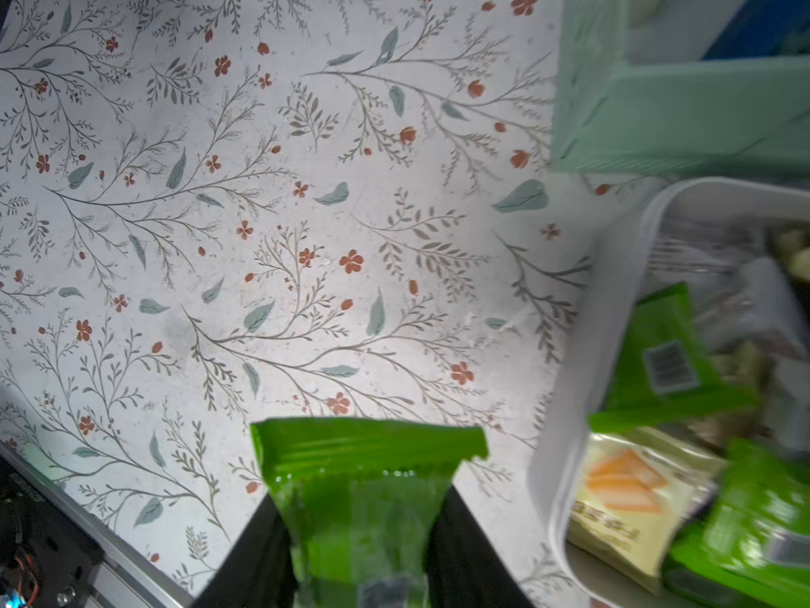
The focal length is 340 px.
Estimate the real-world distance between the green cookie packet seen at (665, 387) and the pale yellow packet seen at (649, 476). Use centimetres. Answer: about 4.4 cm
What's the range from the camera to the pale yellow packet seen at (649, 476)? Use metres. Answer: about 0.155 m
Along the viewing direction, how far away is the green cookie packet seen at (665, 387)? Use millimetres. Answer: about 141 mm
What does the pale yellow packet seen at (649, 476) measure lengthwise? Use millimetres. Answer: about 69 mm
